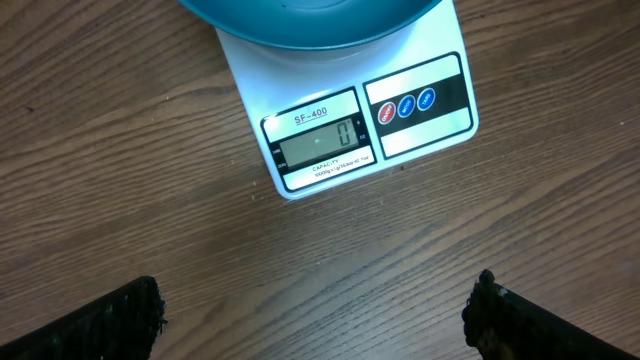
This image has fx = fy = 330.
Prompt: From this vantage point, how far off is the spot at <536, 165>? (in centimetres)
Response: 25.3 cm

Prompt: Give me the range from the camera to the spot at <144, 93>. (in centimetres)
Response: 23.3 cm

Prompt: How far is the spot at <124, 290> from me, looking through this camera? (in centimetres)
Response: 8.2 cm

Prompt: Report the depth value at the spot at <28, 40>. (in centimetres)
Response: 22.4 cm

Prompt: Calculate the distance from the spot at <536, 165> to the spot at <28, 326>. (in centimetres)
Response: 42.2 cm

